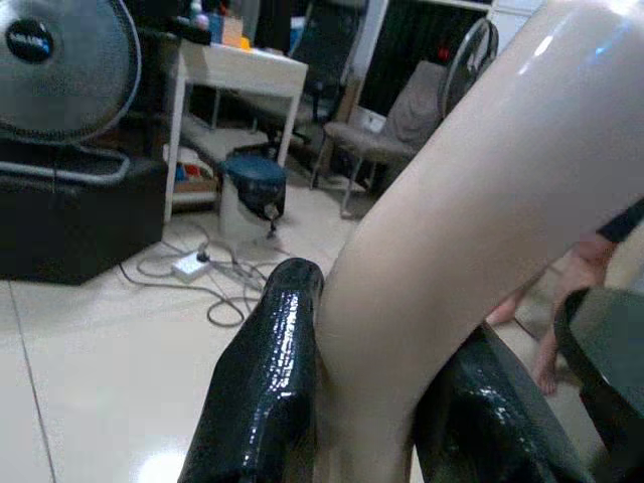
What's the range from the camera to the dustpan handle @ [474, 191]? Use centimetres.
5.6 centimetres.
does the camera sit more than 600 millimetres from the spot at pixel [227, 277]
Yes.
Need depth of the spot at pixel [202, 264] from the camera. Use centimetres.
121.3 centimetres.
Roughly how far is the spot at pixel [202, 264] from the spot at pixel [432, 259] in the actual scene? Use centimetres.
121.6 centimetres.
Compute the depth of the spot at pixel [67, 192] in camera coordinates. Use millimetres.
923 millimetres.
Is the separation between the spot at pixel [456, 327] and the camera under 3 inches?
Yes.
